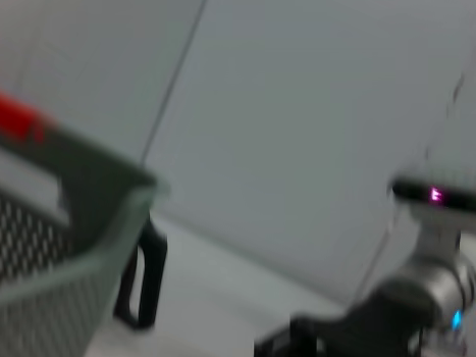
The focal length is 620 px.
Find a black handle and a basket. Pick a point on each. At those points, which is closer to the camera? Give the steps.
Black handle: pixel (153, 244), depth ≈ 54.3 cm
Basket: pixel (3, 271), depth ≈ 46.1 cm
Compare the depths: 46.1 < 54.3
Closer: basket
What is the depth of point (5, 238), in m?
0.454
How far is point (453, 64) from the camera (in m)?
0.848
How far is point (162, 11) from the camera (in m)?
0.835
